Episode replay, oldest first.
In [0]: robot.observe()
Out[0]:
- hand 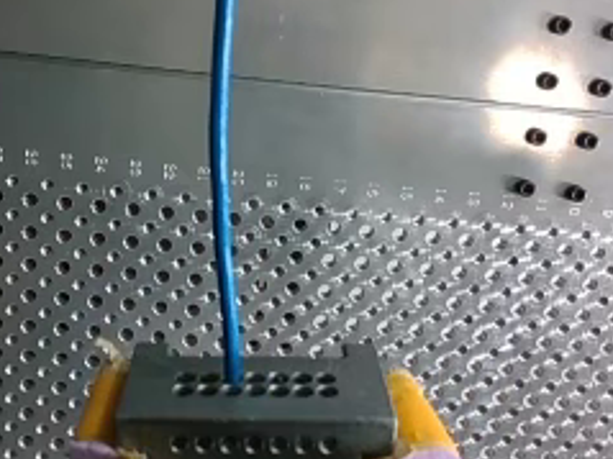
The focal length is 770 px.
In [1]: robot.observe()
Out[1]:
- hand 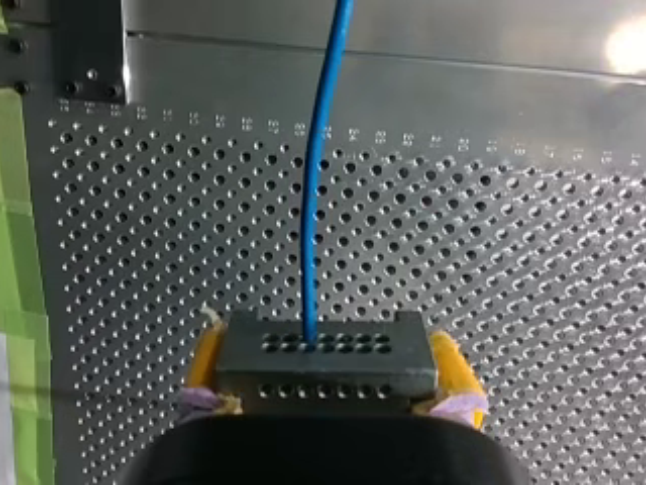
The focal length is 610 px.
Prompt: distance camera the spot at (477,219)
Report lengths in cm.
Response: 46.1 centimeters.

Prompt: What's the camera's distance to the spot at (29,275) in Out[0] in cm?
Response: 45.4 centimeters.

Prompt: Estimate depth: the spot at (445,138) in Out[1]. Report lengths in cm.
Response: 44.2 centimeters.

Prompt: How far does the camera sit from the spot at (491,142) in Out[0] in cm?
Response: 45.8 centimeters.

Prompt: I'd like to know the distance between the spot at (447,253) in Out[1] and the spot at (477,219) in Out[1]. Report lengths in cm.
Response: 3.6 centimeters.

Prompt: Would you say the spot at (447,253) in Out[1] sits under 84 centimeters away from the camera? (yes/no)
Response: Yes.

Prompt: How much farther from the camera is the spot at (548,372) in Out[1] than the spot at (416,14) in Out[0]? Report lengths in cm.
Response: 6.7 centimeters.

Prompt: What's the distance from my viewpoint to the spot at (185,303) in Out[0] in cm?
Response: 46.7 centimeters.

